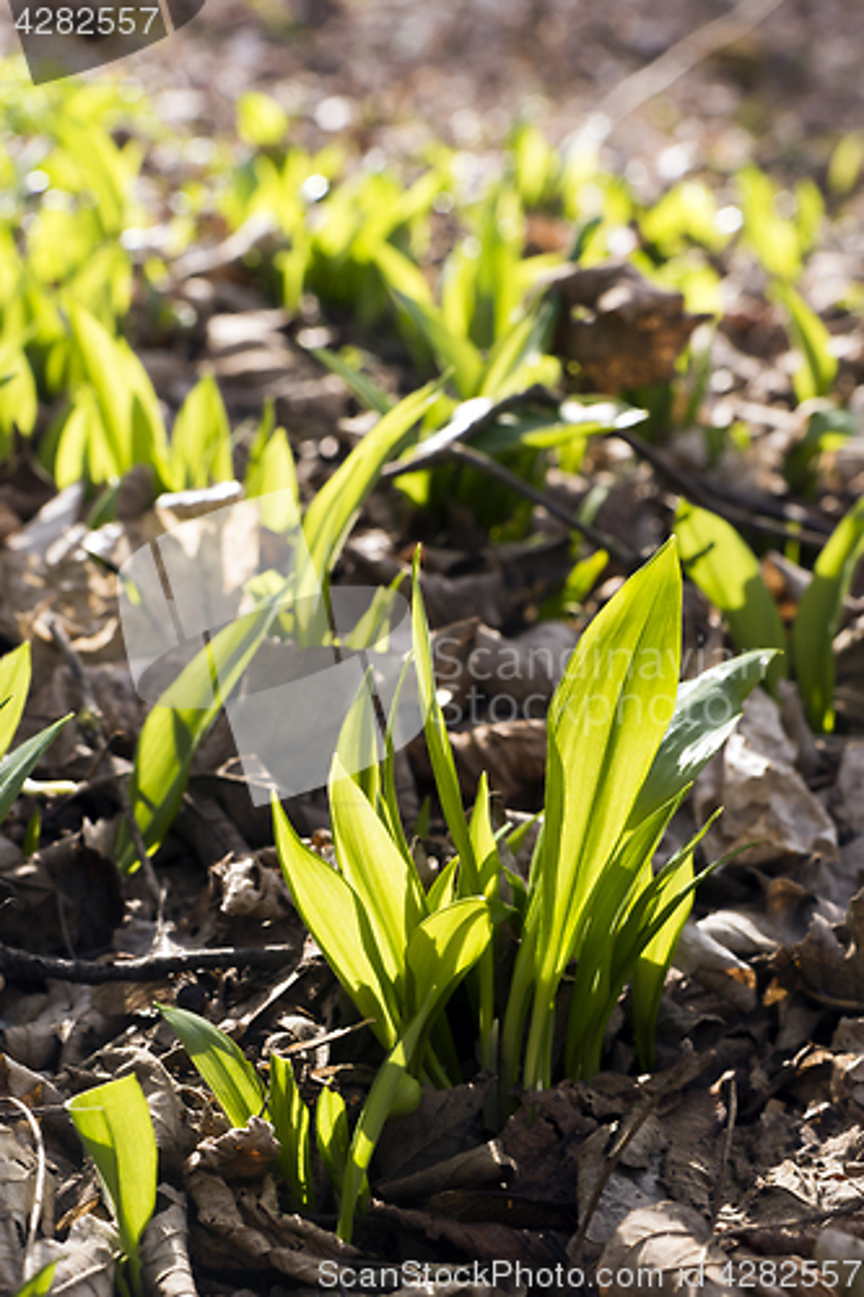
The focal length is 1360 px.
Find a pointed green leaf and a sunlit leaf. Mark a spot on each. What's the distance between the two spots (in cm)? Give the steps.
Pointed green leaf: pixel (439, 740), depth ≈ 32.0 cm
Sunlit leaf: pixel (730, 582), depth ≈ 47.2 cm
Difference in the image plane ≈ 11.1 cm
Depth difference = 47.2 - 32.0 = 15.2 cm
Straight-line distance = √(difference in the image plane² + depth difference²) = √(11.1² + 15.2²) = 18.8 cm
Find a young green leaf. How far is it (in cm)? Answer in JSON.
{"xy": [600, 766], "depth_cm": 31.6}
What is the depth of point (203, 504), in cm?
47.0
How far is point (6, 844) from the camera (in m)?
0.397
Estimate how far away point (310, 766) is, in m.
0.424
